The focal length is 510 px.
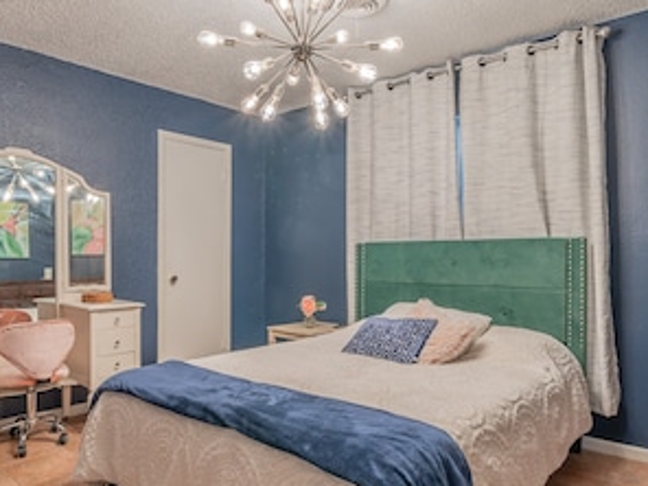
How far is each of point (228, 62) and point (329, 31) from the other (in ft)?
2.87

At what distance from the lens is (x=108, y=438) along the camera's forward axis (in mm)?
2172

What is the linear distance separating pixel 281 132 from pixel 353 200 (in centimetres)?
123

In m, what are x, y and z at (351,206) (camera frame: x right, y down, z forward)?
(0.19, -0.27, 4.12)

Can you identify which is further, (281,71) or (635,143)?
(281,71)

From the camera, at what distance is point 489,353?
275 cm

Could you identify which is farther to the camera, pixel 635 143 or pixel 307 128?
pixel 307 128

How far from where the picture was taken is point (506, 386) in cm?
216

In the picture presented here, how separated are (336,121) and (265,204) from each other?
1092 mm

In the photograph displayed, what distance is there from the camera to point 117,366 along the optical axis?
3.35 m

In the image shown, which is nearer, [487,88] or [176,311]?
[487,88]

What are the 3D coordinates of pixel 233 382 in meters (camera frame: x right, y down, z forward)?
(-0.40, 0.60, 2.09)

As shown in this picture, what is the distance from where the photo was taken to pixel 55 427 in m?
3.04

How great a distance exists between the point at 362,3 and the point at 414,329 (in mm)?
1767

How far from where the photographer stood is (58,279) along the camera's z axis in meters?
3.41

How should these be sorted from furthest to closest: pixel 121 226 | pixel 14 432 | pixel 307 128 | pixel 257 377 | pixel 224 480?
pixel 307 128 > pixel 121 226 > pixel 14 432 > pixel 257 377 > pixel 224 480

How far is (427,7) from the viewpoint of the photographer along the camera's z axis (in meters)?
2.99

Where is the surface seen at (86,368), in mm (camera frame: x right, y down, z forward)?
(-1612, 855, 3244)

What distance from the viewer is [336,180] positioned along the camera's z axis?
4.47 m

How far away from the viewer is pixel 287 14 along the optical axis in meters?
2.36

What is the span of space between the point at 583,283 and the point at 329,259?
6.74 feet

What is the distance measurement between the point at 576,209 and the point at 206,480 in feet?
8.44

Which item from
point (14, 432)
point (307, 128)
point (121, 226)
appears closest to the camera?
point (14, 432)
